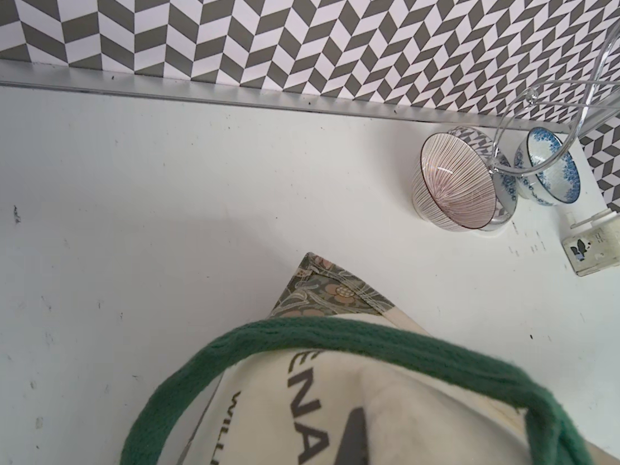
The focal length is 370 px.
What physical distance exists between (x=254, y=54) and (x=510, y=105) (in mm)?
482

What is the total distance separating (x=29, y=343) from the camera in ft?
0.859

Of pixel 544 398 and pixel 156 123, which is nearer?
pixel 544 398

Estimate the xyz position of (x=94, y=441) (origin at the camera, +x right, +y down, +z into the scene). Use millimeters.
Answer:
(-148, 135, 258)

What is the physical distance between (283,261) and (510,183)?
363 millimetres

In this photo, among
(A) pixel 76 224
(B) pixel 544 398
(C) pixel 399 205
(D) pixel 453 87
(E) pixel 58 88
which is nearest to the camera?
(B) pixel 544 398

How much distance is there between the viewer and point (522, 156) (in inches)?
22.88

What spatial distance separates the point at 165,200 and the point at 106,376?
147 mm

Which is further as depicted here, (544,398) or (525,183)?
(525,183)

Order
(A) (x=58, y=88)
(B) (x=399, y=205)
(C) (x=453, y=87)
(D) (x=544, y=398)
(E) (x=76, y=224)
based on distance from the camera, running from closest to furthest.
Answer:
1. (D) (x=544, y=398)
2. (E) (x=76, y=224)
3. (A) (x=58, y=88)
4. (B) (x=399, y=205)
5. (C) (x=453, y=87)

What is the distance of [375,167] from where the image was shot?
486mm

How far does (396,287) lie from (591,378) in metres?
0.345

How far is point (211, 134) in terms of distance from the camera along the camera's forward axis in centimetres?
39.7

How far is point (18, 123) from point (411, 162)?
431mm

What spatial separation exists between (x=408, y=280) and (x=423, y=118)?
259 mm

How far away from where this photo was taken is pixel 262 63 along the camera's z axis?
16.21 inches

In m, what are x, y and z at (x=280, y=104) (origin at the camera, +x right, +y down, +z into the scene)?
(-0.033, -0.139, 0.445)

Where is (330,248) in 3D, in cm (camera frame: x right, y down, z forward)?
(2.4, 1.8, 40.8)

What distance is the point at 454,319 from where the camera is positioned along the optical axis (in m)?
0.447

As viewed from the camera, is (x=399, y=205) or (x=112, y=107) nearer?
(x=112, y=107)

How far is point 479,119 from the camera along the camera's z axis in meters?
0.633

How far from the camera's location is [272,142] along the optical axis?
1.413 feet

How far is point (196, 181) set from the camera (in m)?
0.370
